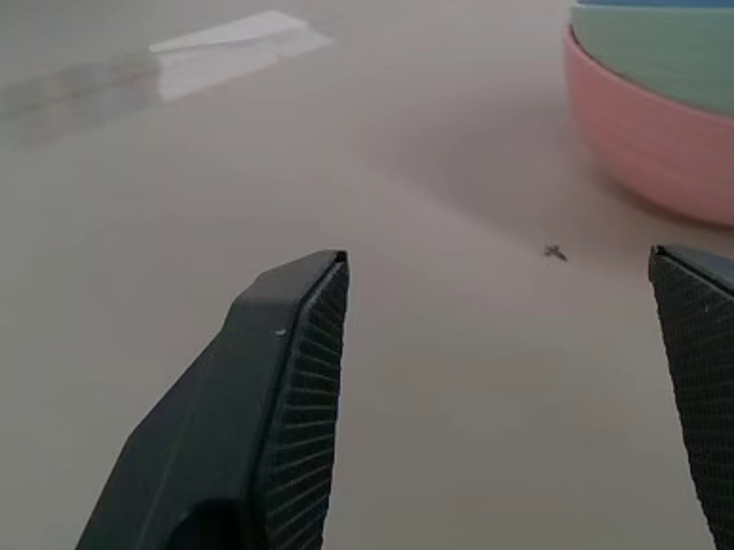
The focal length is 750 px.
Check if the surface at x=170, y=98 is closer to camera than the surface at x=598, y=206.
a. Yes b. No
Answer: b
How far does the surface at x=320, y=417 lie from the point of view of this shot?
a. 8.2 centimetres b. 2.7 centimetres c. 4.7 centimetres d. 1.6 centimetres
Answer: a
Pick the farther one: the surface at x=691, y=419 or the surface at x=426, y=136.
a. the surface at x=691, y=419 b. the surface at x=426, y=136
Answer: b
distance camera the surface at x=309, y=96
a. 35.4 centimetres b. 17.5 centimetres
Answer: a
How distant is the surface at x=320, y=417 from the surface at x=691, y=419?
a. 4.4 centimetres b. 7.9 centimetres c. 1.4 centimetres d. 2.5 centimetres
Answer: a
